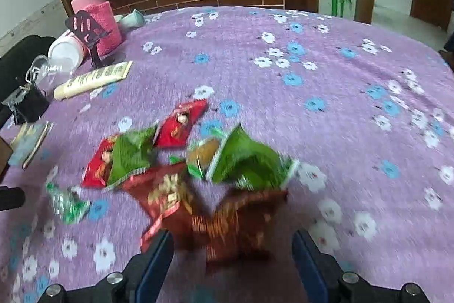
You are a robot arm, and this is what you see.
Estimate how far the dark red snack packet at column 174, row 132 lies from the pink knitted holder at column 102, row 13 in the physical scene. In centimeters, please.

The distance is about 34.0 centimeters.

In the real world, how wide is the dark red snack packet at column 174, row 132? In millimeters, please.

The dark red snack packet at column 174, row 132: about 23 millimeters.

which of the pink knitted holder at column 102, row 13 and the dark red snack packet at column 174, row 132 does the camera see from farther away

The pink knitted holder, I'd say.

